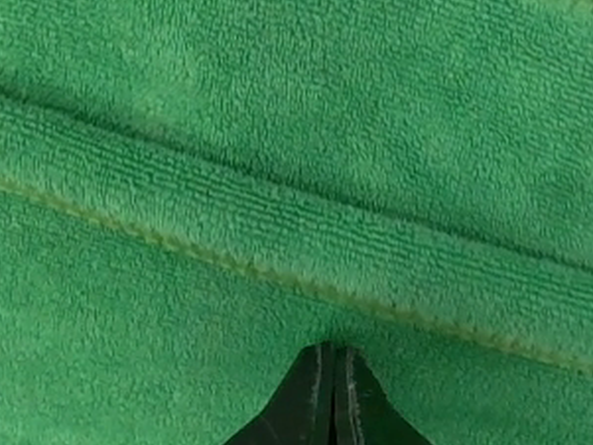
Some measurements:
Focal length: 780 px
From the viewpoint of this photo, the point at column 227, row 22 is 13.6 centimeters away.
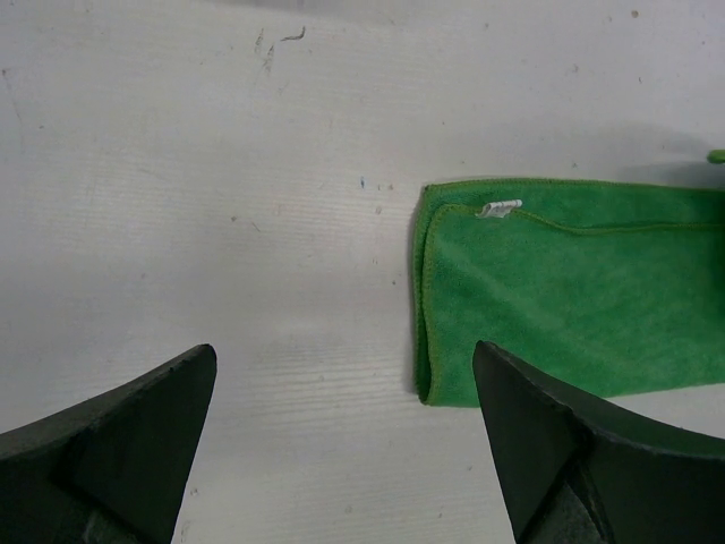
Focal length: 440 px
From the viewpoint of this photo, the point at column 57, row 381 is 22.1 centimeters away.
